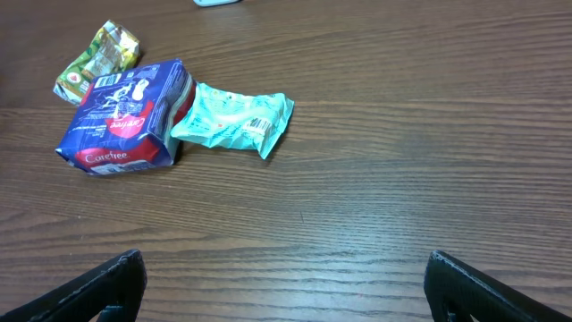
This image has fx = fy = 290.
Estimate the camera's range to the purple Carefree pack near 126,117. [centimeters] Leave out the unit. 30.3
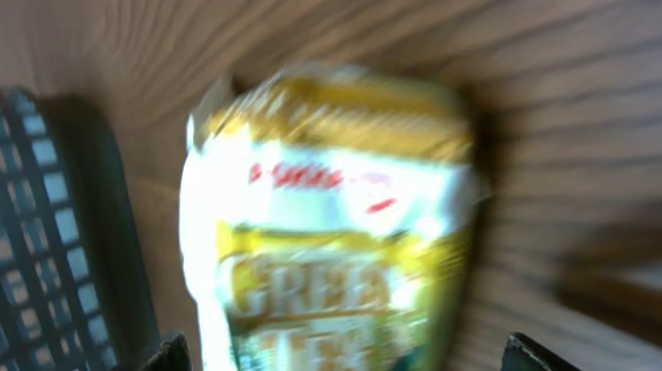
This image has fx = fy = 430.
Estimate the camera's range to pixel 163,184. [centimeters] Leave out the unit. 29.3
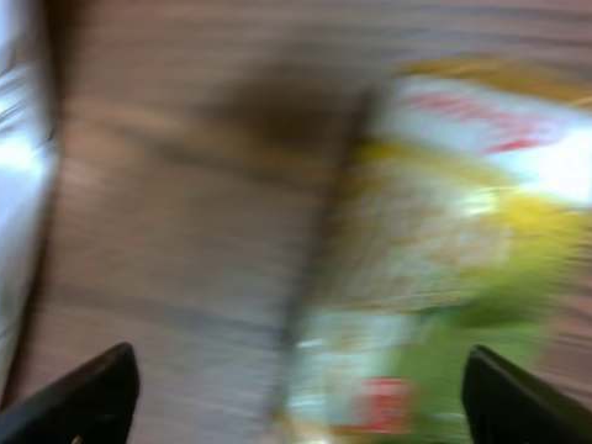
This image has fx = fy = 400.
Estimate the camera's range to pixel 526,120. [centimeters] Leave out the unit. 10.4
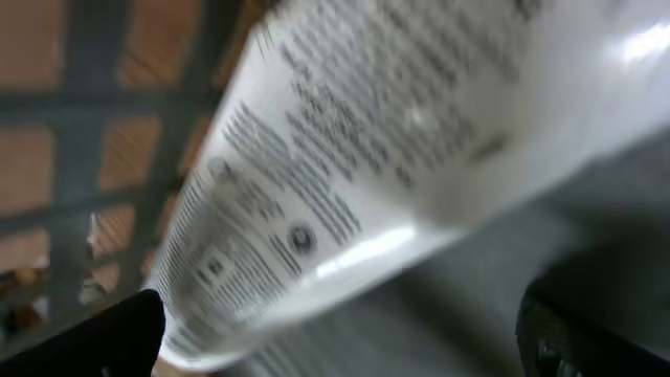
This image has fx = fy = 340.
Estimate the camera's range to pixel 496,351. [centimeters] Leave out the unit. 11.4
